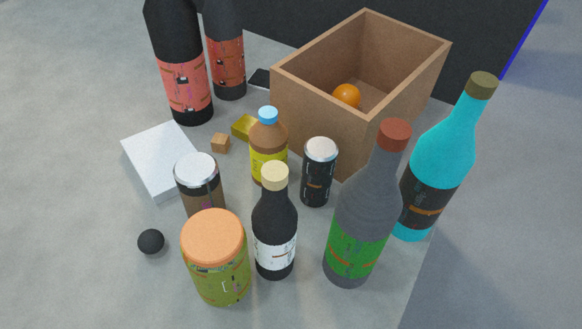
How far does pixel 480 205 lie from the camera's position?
1.386 meters

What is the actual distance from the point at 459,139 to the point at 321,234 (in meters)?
0.269

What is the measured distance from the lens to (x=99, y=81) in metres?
0.834

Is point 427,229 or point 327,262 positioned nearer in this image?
point 327,262

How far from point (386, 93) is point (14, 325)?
2.626ft

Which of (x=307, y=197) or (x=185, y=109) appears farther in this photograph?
(x=185, y=109)

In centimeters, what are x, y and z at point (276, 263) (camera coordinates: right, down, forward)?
(-2.1, 13.8, 49.5)

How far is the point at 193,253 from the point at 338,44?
1.707 ft

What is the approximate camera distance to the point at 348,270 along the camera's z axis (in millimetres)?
490

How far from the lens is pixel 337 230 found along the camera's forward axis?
446 mm

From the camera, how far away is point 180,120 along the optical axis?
0.742 meters

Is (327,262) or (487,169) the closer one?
(327,262)

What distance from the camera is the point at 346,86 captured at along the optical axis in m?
0.747

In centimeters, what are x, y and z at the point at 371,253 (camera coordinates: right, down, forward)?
(10.2, 11.2, 45.0)

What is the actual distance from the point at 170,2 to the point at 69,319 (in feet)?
1.616

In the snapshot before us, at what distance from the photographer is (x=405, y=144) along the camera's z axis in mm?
332

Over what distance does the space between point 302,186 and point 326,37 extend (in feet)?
0.972

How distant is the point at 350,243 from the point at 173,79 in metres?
0.444

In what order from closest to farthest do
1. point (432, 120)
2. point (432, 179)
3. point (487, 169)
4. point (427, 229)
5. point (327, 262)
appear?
point (432, 179)
point (327, 262)
point (427, 229)
point (432, 120)
point (487, 169)

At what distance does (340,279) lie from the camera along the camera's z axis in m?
0.519

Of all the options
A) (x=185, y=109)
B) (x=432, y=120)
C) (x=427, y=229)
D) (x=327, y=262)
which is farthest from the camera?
(x=432, y=120)

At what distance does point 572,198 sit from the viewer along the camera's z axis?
142.4 centimetres

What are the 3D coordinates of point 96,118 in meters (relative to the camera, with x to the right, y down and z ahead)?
(-0.412, -0.097, 0.755)
